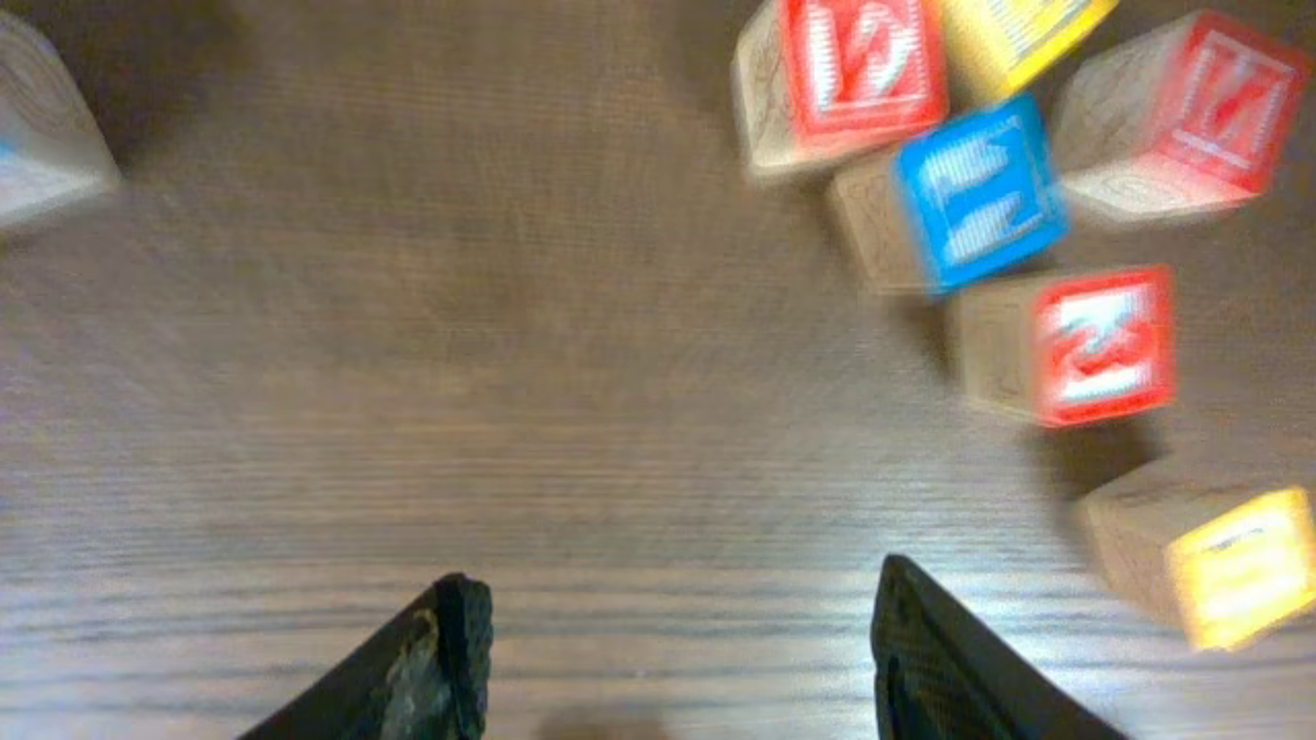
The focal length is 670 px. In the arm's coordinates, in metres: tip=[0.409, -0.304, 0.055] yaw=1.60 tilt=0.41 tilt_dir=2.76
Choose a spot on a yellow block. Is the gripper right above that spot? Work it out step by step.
Yellow block: pixel (1245, 558)
Spot straight below the gripper: (608, 491)
Gap right in the picture: about 0.143 m
Gap up in the picture: about -0.013 m
Picture right, in the arm's axes = (cos(yaw), sin(yaw)) = (cos(1.60), sin(1.60)) = (-0.029, 1.000)
Picture up, in the arm's axes = (-sin(yaw), cos(yaw)) = (-1.000, -0.029)
Move = gap right * picture right + gap up * picture up = 0.143 * (-0.029, 1.000) + (-0.013) * (-1.000, -0.029) = (0.009, 0.143) m
Target = tip + move = (0.409, -0.304) + (0.009, 0.143) = (0.418, -0.161) m
Distance to move = sqrt(0.009^2 + 0.143^2) = 0.143 m
Lined up (within 0.02 m)? 0.143 >= 0.02, so no
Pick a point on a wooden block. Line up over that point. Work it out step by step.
Wooden block: pixel (1062, 336)
Spot straight below the gripper: (608, 491)
Gap right in the picture: about 0.090 m
Gap up in the picture: about 0.038 m
Picture right, in the arm's axes = (cos(yaw), sin(yaw)) = (cos(1.60), sin(1.60)) = (-0.029, 1.000)
Picture up, in the arm's axes = (-sin(yaw), cos(yaw)) = (-1.000, -0.029)
Move = gap right * picture right + gap up * picture up = 0.090 * (-0.029, 1.000) + 0.038 * (-1.000, -0.029) = (-0.041, 0.089) m
Target = tip + move = (0.409, -0.304) + (-0.041, 0.089) = (0.368, -0.215) m
Distance to move = sqrt((-0.041)^2 + 0.089^2) = 0.098 m
Already lined up (within 0.02 m)? 0.098 >= 0.02, so no
